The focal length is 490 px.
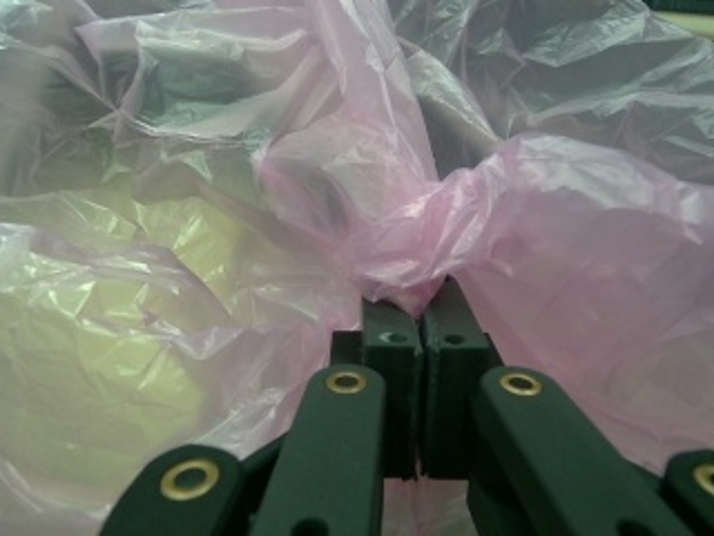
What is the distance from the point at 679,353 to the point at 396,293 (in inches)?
2.99

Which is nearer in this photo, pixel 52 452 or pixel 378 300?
pixel 378 300

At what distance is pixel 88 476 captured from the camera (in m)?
0.14

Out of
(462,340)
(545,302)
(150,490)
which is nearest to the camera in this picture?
(150,490)

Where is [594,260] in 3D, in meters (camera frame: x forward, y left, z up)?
(0.104, -0.051, 0.002)

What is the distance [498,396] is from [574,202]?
0.05 m

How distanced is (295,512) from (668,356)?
0.351 feet

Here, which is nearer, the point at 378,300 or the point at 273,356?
the point at 378,300

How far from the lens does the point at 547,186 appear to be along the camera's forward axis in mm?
98

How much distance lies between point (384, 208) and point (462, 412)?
4.1 centimetres

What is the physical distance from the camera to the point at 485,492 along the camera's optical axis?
0.07 meters

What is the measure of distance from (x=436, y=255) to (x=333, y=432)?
43 mm

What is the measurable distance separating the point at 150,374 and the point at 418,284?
0.270 feet

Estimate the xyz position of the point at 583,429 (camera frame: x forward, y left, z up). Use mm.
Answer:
(63, -29, -21)

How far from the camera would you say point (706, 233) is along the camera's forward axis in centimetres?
10.3

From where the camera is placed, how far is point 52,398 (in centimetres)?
13.4

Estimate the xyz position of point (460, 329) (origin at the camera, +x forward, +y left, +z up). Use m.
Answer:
(0.083, -0.018, -0.011)

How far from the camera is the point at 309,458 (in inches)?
2.30

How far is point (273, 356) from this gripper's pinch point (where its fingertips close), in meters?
0.04

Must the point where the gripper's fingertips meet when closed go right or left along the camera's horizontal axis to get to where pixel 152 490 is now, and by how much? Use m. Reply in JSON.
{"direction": "left", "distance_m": 0.032}

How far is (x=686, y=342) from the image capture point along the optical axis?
4.56 inches

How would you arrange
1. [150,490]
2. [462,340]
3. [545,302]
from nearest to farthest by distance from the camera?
[150,490] → [462,340] → [545,302]

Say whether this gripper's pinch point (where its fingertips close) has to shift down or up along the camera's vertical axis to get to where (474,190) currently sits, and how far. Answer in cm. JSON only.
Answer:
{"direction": "up", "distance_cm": 2.2}

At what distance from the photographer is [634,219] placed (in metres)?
0.10

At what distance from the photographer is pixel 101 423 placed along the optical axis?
0.14m

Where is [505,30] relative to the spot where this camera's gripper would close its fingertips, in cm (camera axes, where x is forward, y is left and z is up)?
(8.3, -5.1, 10.3)

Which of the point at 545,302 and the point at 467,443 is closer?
the point at 467,443
